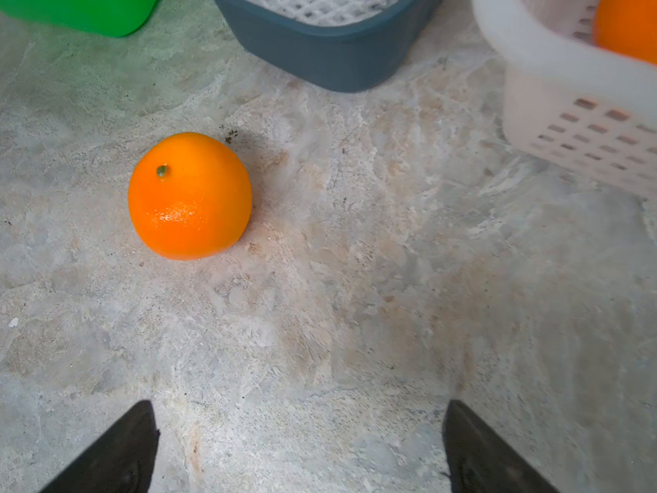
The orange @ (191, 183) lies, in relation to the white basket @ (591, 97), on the left side of it in the image.
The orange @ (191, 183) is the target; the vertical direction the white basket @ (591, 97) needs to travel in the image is down.
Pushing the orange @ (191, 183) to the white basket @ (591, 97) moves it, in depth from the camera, closer
